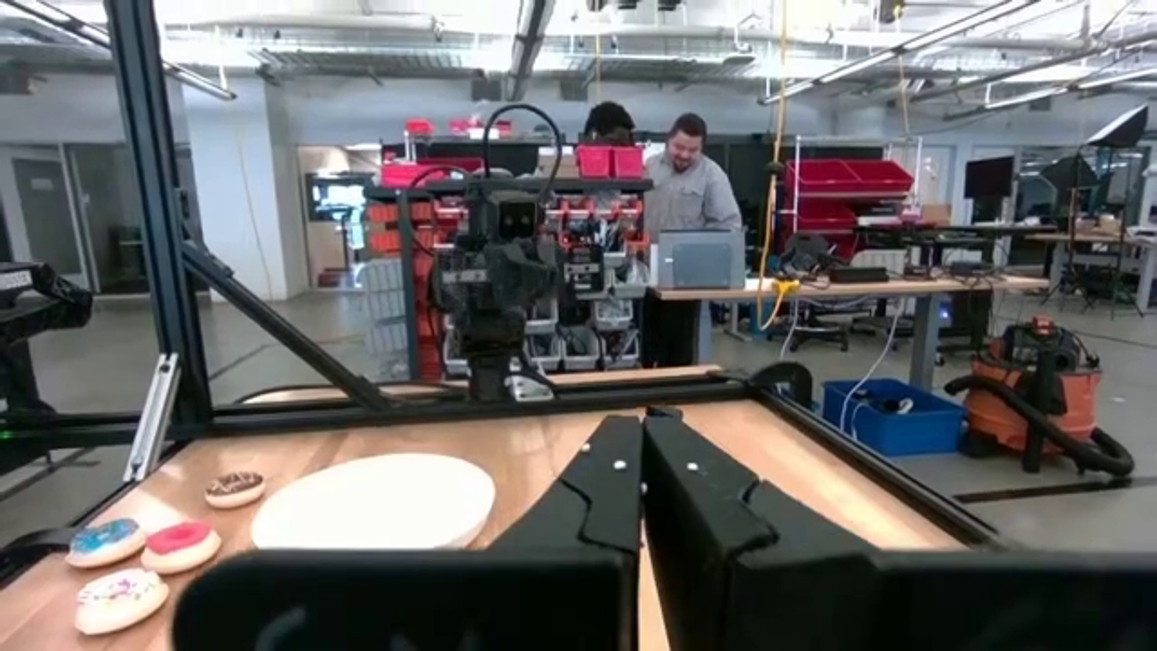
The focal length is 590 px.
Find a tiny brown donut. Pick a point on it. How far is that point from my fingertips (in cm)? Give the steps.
Where the fingertips would meet: at (638, 426), depth ≈ 10.9 cm
Tiny brown donut: at (235, 490), depth ≈ 56.3 cm
Ahead = object depth - fingertip depth = 56.3 - 10.9 = 45.4 cm
Right of the fingertips ≈ -34.8 cm
Down from the fingertips ≈ 14.1 cm
Total distance = √(ahead² + right² + down²) = √(45.4² + (-34.8)² + 14.1²) = 58.9 cm
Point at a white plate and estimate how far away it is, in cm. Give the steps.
Location: (395, 500)
Edges: (266, 501), (492, 501)
Size in pixels = 492 - 266 = 226 px
Actual size ≈ 19.6 cm
Depth = focal length · actual size / size in pixels = 590 · 19.6 / 226 = 51.2 cm
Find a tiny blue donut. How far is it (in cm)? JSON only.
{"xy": [105, 534], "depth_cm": 46.3}
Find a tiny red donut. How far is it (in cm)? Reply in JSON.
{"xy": [190, 532], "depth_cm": 46.0}
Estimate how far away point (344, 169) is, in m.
4.983
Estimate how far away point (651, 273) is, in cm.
229.1
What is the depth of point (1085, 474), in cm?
214.0
